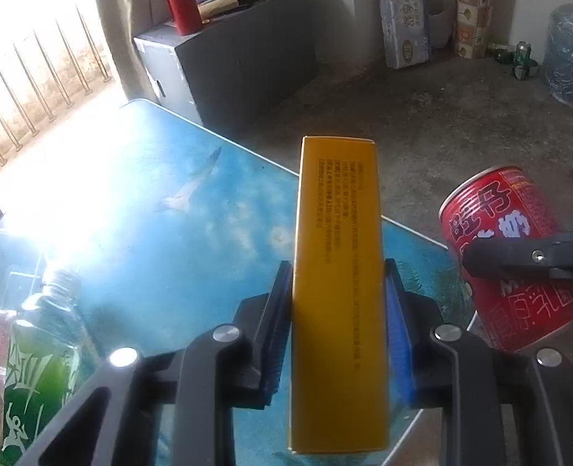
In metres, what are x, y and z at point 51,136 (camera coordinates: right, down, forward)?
(-1.416, -0.491, 1.606)

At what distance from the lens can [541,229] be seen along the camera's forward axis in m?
0.131

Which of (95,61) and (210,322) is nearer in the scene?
(210,322)

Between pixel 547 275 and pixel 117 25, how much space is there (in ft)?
4.394

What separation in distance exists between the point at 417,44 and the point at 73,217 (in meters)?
1.337

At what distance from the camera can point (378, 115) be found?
109.2 centimetres

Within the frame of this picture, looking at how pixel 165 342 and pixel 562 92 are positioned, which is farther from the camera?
pixel 562 92

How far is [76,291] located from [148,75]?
1097 millimetres

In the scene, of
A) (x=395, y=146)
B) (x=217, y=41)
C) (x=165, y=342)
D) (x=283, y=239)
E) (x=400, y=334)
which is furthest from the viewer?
(x=395, y=146)

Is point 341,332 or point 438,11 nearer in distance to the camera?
point 341,332

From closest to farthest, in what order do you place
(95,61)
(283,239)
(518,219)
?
(518,219), (283,239), (95,61)

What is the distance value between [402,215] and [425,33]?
84.4 cm

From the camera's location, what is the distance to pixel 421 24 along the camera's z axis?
1094 millimetres

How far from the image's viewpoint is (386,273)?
10.8cm

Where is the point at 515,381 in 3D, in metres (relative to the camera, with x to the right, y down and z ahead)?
(0.051, 0.037, 0.061)

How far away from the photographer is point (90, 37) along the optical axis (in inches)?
63.71

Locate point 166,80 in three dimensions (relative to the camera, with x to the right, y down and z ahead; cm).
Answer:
(-42.1, -49.1, 101.9)

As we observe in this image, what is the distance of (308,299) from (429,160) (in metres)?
0.957

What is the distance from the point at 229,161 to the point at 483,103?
43.13 inches

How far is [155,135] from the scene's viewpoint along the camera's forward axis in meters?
0.430

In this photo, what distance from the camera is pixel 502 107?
3.288ft

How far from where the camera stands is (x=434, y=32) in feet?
3.873

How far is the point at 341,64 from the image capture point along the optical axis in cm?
131.8
